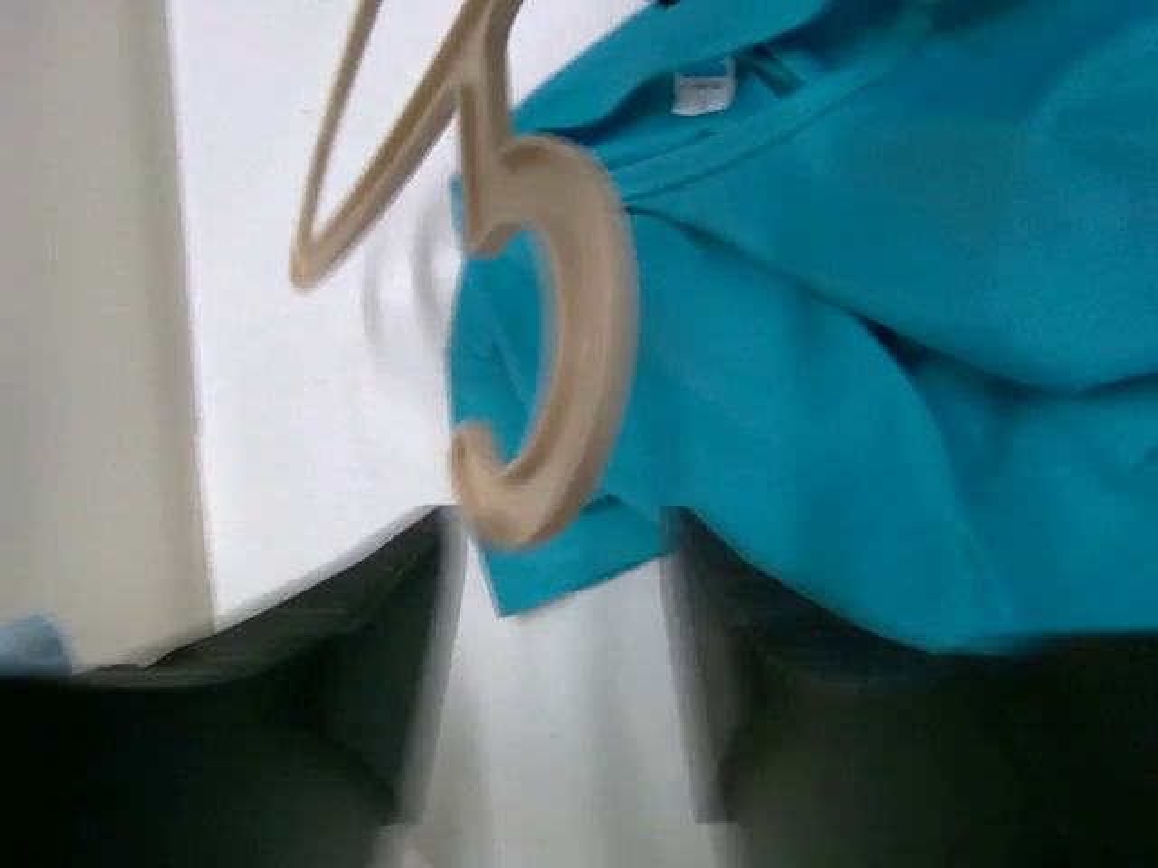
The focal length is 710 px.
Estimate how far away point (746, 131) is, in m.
0.263
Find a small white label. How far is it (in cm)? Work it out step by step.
Location: (706, 89)
Edges: (673, 86), (733, 86)
Apparent size = 733 - 673 = 60 px
Physical size ≈ 2.4 cm
Depth = focal length · physical size / apparent size = 710 · 2.4 / 60 = 28.4 cm
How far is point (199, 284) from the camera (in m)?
0.547
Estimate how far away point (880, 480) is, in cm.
23.0
